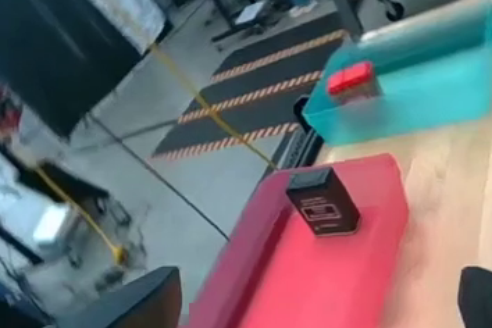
For moving the pink tray at (282,324) to the black box at (320,196), state the direction in the image: up or down. Format: JSON
Answer: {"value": "up"}
Tell me which way the black box at (320,196) should move sideways to be centred in the frame. Format: JSON
Answer: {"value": "left"}
Would advancing the gripper 20 cm along its pointing direction leave the fingertips short of the point level with the pink tray at (282,324)? Format: JSON
Answer: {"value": true}
If the gripper travels 50 cm the way it's pointing, do its fingertips pass the point level with the black box at (320,196)? Format: JSON
Answer: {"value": true}
are my fingertips right of the pink tray at (282,324)? Format: JSON
Answer: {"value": true}
